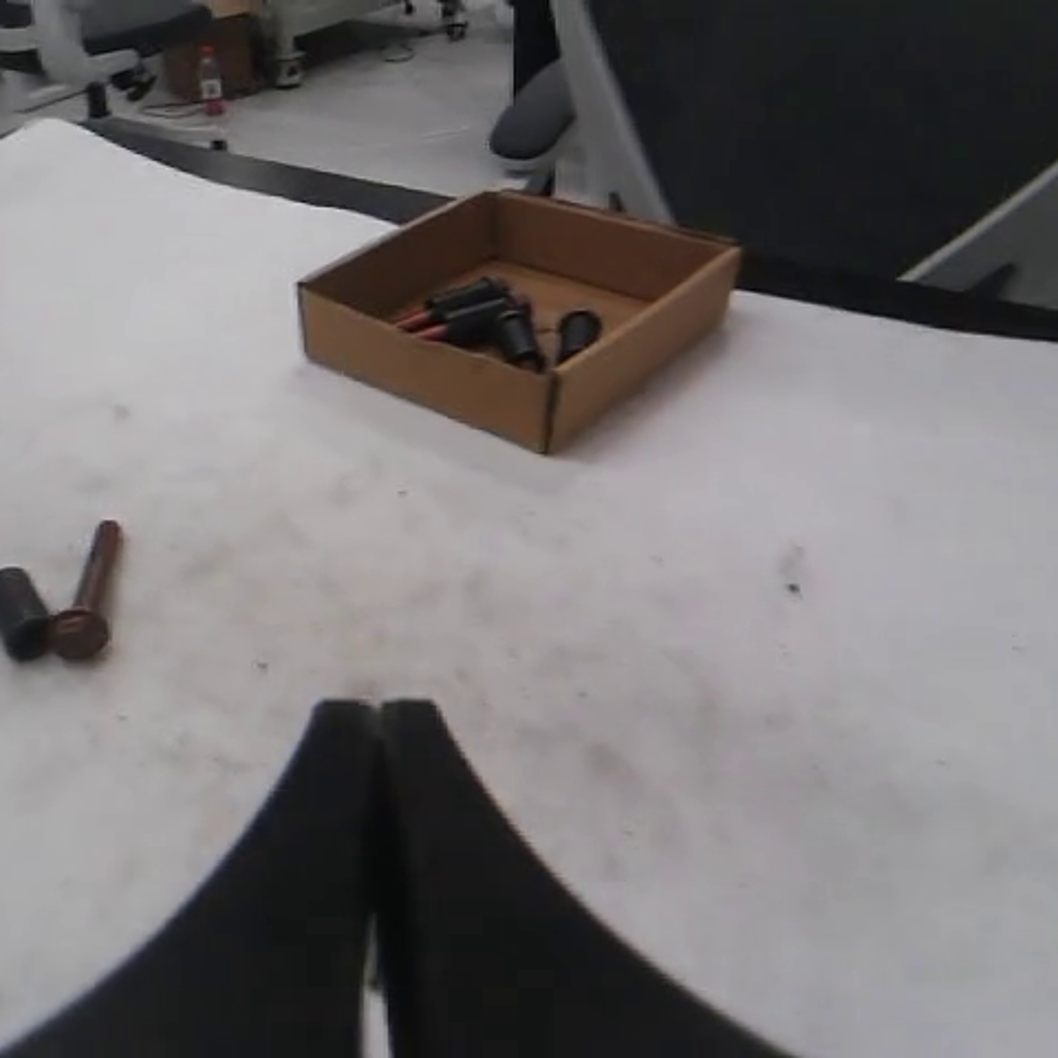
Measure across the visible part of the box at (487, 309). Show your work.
Actual size: about 17.5 cm
Opposite edges: (324, 269), (677, 357)
Size in the image = sqrt((677 - 324)^2 + (357 - 269)^2) = 364 px
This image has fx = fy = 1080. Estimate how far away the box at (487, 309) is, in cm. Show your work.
Distance = focal length * actual size / size in the image = 1080 * 17.5 / 364 = 51.9 cm
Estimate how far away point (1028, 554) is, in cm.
39.4
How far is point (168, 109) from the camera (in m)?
3.425
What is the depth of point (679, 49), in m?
0.759
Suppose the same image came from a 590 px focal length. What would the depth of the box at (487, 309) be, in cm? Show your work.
Distance = focal length * actual size / size in the image = 590 * 17.5 / 364 = 28.4 cm
